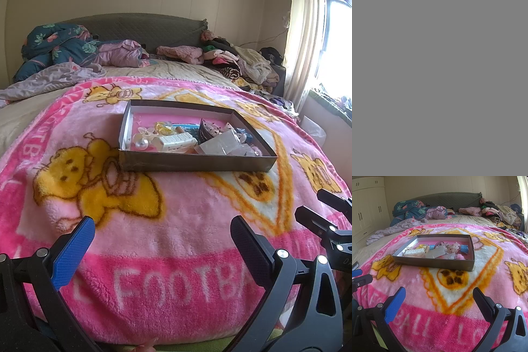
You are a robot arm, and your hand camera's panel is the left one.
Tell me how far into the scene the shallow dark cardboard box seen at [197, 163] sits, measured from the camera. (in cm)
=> 26.6 centimetres from the camera.
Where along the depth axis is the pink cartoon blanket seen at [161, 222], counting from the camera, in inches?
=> 8.3 inches from the camera.
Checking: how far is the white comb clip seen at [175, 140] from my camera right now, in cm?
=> 26.7 centimetres, roughly.
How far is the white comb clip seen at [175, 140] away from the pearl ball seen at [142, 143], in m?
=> Estimated: 0.061 metres.
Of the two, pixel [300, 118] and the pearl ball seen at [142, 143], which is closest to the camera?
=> Looks like the pearl ball seen at [142, 143].
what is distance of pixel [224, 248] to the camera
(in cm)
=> Roughly 19.9 centimetres.
